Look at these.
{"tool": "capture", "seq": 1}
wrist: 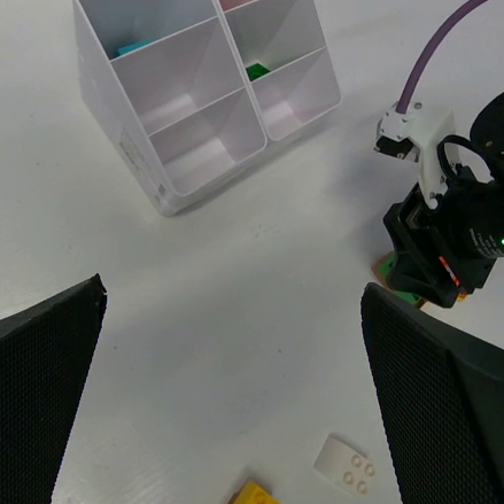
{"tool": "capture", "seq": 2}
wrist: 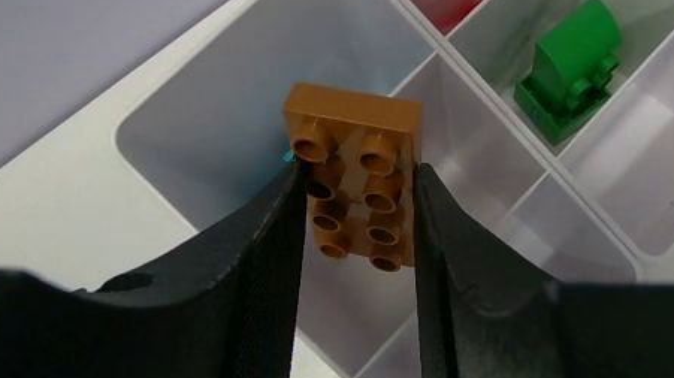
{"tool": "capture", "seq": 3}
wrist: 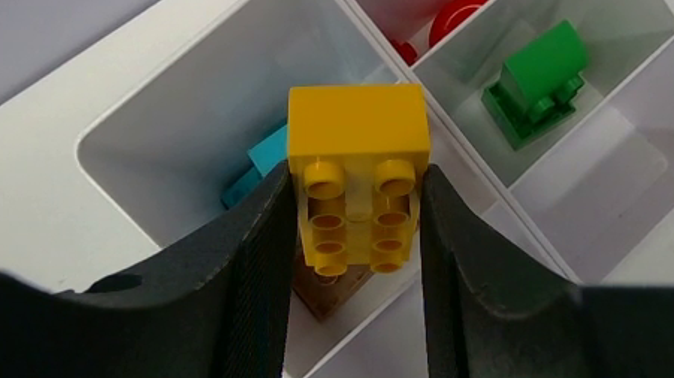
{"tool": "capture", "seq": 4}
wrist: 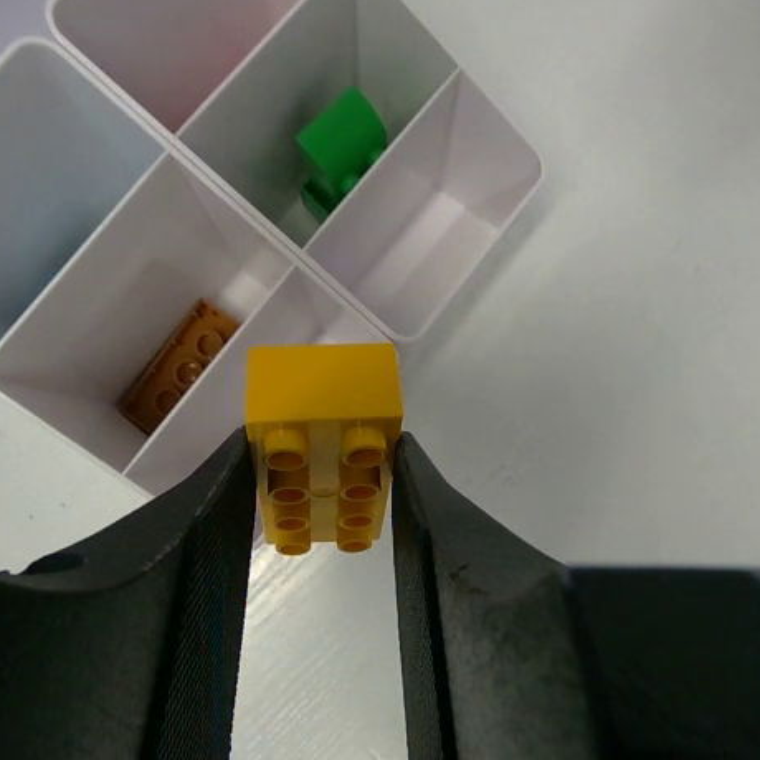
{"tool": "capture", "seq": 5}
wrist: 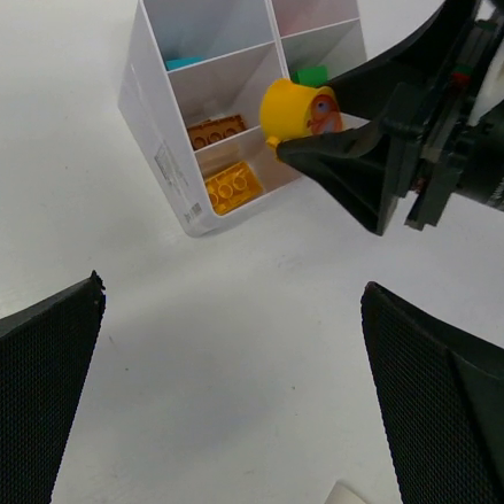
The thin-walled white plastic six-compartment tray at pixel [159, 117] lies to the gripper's left.
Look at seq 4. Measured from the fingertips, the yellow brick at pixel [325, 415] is 2.1 cm away.
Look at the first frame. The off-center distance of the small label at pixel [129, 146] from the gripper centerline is 9.3 cm to the left.
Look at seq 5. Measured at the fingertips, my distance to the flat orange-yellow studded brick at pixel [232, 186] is 25.4 cm.
